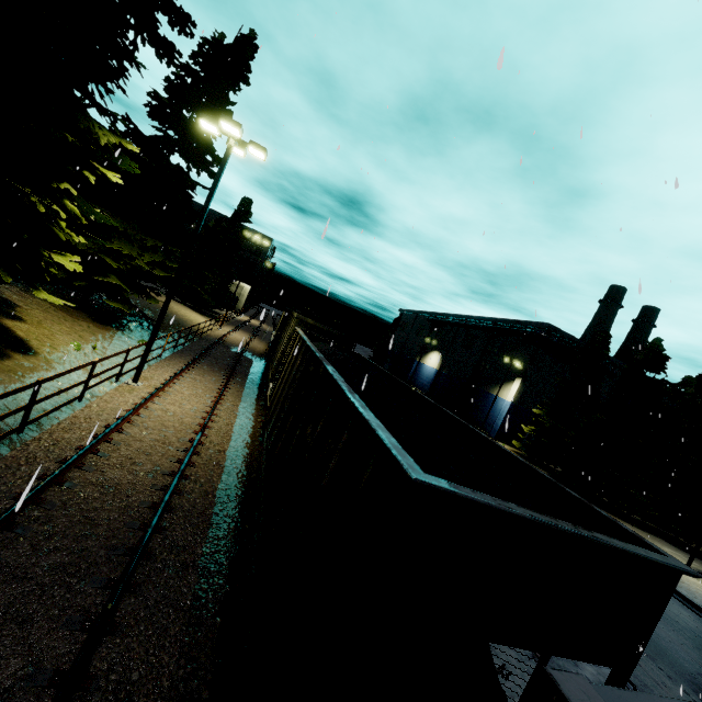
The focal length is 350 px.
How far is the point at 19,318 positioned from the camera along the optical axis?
484 inches

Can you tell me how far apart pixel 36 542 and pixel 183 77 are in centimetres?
2002

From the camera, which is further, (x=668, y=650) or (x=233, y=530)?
(x=668, y=650)

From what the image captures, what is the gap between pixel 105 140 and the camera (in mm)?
10266

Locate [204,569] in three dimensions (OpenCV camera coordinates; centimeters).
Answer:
(-273, 407, 654)

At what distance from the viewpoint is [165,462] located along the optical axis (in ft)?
30.0

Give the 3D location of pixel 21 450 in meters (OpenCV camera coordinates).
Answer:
(-7.05, 2.12, 7.51)

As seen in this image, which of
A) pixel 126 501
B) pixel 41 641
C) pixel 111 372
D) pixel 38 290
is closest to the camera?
pixel 41 641

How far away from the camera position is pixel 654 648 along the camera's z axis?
36.5 ft

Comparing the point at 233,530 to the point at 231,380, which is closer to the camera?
the point at 233,530

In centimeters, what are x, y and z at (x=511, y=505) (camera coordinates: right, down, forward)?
(124, 119, 271)

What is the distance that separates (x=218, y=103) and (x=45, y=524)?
67.0 ft

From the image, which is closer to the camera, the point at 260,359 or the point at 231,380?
the point at 231,380

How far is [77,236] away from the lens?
11734 mm

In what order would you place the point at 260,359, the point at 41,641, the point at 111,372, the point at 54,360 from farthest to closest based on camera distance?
the point at 260,359, the point at 111,372, the point at 54,360, the point at 41,641

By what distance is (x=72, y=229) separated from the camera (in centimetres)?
1148

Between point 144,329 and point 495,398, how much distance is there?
38251 mm

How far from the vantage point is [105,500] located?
7023mm

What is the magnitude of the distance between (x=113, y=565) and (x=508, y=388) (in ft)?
155

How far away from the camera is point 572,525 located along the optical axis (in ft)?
9.44

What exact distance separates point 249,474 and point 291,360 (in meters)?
3.71

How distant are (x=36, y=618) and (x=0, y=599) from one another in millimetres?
548

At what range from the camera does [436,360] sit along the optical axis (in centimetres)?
6644
